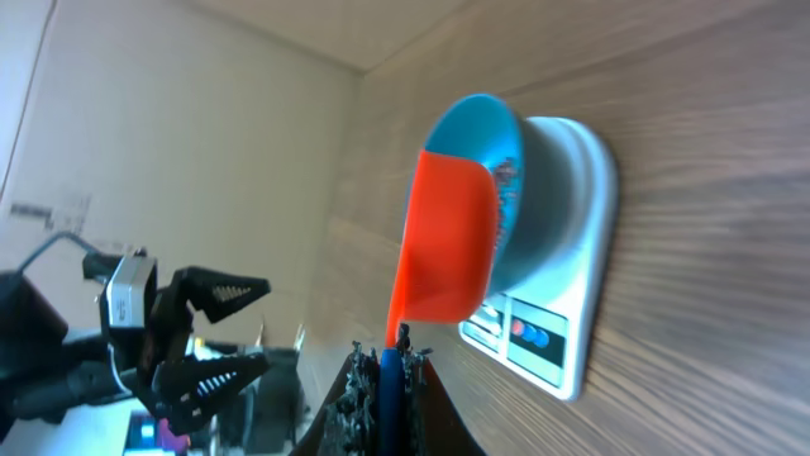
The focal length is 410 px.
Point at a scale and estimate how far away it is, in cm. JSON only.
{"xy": [529, 323], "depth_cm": 33.9}
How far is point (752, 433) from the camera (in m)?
0.211
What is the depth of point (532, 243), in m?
0.272
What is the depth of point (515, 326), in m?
0.355
